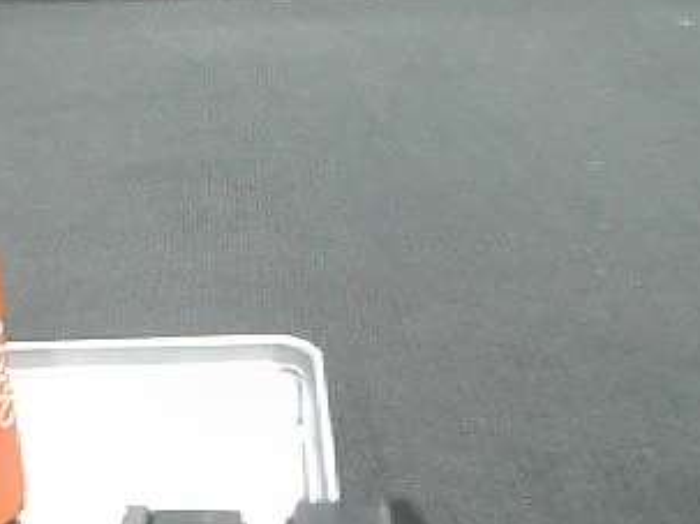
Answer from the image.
**Check whether the distance from the camera to the tray at (185, 423) exceeds 700 millimeters. Yes or no?**
no

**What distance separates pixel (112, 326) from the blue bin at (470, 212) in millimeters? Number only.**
not visible

**Which one is deeper in the image, pixel (35, 287) or pixel (153, 199)?**
pixel (153, 199)

**depth from camera for pixel (490, 356)
Answer in millimeters. Number only.**
430

